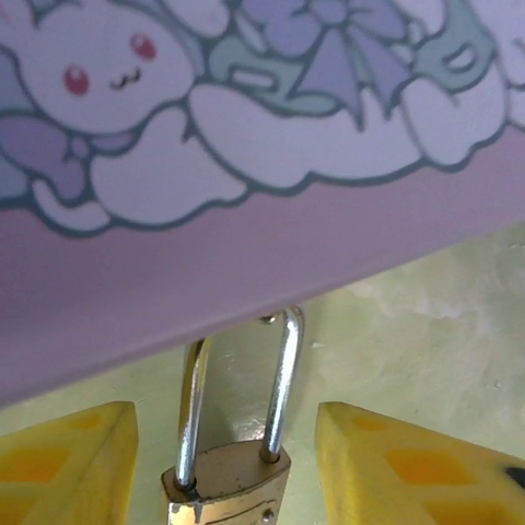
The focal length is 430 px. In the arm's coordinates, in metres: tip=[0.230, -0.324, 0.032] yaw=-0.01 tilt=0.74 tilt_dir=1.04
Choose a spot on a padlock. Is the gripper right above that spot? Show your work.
Padlock: at (223, 486)
Spot straight below the gripper: (195, 383)
Offset right in the picture ≈ -0.001 m
Offset up in the picture ≈ -0.019 m
Picture right, in the arm's axes = (cos(yaw), sin(yaw)) = (cos(-0.01), sin(-0.01)) = (1.000, -0.010)
Picture up, in the arm's axes = (-sin(yaw), cos(yaw)) = (0.010, 1.000)
Move = offset right × picture right + offset up × picture up = -0.001 × (1.000, -0.010) + (-0.019) × (0.010, 1.000) = (-0.001, -0.019) m
Target = tip + move = (0.230, -0.324) + (-0.001, -0.019) = (0.229, -0.343) m
Length of the move = √((-0.001)² + (-0.019)²) = 0.019 m
Lined up (within 0.02 m)? 0.019 < 0.02, so yes
